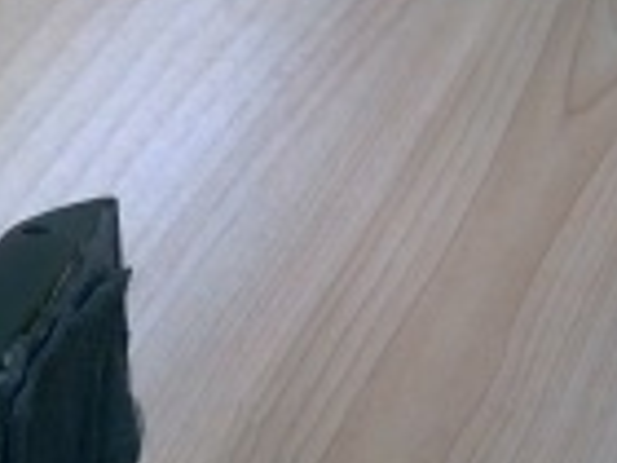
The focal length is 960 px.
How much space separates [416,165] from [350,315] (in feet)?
0.128

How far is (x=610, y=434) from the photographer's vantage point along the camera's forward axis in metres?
0.197

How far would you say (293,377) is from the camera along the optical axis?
0.617ft

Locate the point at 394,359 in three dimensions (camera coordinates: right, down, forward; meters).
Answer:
(0.017, 0.026, 0.194)

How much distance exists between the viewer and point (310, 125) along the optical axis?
0.211 metres

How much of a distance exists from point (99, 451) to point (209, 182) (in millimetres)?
112

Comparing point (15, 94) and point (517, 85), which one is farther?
point (517, 85)

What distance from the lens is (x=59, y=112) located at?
7.90 inches

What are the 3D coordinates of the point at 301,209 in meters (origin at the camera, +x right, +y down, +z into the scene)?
(-0.001, -0.005, 0.203)

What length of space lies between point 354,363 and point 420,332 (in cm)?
1.6

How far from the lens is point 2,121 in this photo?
7.77 inches

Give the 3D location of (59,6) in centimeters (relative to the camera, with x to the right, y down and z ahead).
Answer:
(-5.4, -4.9, 21.1)

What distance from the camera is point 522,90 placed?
0.227 m

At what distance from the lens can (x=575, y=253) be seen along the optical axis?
0.696 feet

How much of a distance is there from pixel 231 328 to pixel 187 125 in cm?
4.6

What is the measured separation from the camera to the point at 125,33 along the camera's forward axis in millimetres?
212

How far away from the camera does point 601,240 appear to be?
8.47 inches

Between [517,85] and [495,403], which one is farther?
[517,85]

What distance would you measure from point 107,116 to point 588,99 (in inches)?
4.45

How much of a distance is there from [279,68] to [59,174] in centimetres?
5.5
